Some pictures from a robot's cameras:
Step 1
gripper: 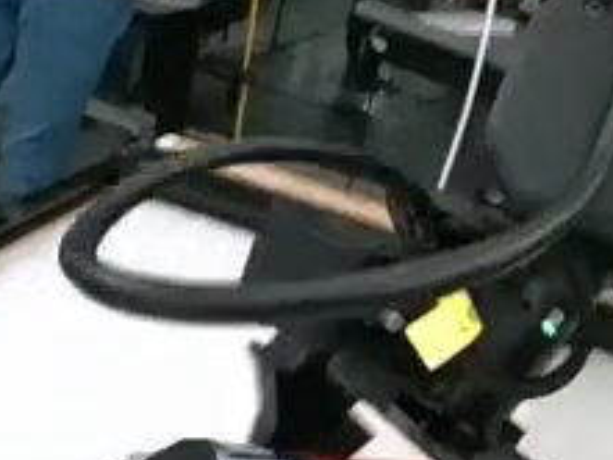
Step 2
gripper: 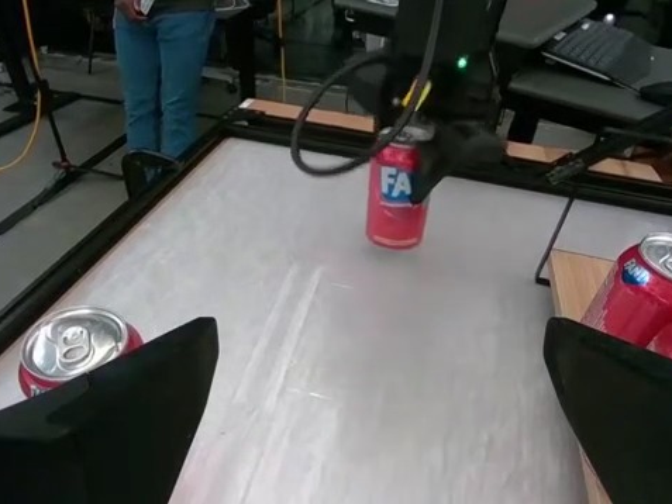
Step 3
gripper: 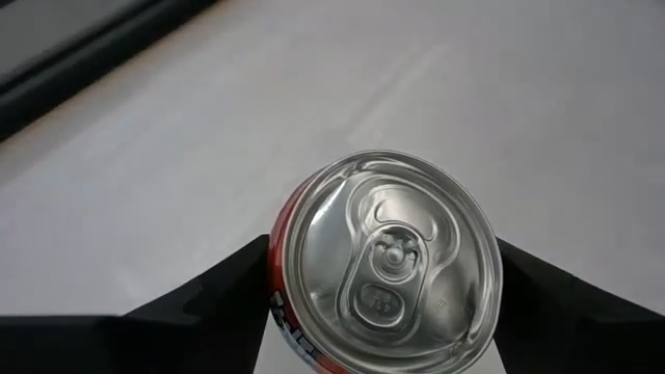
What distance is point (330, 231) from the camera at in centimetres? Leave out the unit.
8.6
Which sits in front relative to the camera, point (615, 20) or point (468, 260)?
point (468, 260)
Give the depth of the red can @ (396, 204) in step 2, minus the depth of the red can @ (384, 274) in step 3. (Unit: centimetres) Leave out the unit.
38.0
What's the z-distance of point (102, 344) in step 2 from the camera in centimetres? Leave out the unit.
24.9
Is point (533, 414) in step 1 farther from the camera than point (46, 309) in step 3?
yes
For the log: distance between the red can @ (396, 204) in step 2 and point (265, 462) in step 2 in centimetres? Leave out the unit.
26.5
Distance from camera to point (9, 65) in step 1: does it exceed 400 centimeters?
no
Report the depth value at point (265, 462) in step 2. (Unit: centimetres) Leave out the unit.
33.0
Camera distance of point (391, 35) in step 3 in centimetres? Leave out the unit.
27.3
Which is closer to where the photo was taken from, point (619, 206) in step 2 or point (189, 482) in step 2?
point (189, 482) in step 2
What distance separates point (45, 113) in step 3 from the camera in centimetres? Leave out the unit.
20.7
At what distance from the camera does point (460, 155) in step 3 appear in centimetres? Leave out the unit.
24.6
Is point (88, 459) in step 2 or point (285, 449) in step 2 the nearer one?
point (88, 459) in step 2
